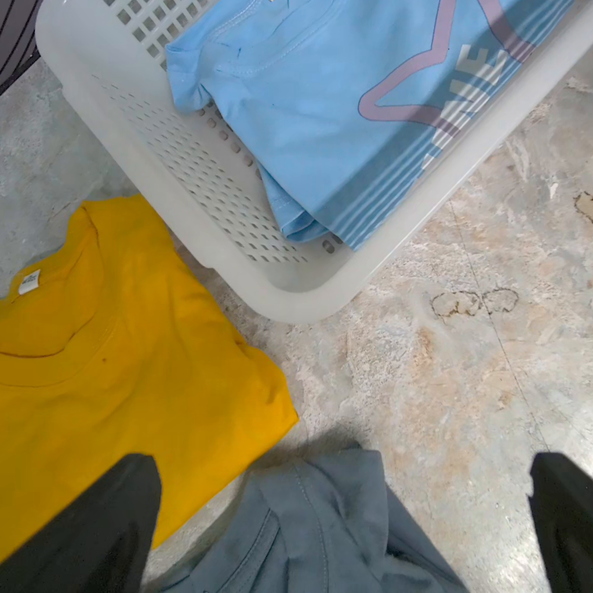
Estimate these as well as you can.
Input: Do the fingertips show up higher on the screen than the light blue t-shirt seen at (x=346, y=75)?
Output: no
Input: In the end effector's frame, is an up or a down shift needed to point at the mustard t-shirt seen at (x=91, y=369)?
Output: down
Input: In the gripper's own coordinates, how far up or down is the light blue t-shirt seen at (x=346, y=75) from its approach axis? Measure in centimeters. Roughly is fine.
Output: 6 up
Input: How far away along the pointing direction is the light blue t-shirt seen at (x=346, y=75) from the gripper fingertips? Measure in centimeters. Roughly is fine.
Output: 25
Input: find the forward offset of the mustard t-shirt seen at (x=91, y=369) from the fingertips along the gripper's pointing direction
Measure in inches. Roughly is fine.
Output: 6
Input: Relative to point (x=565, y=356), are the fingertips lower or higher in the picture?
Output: lower
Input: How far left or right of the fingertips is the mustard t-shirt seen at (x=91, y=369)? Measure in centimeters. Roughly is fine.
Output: 19 left
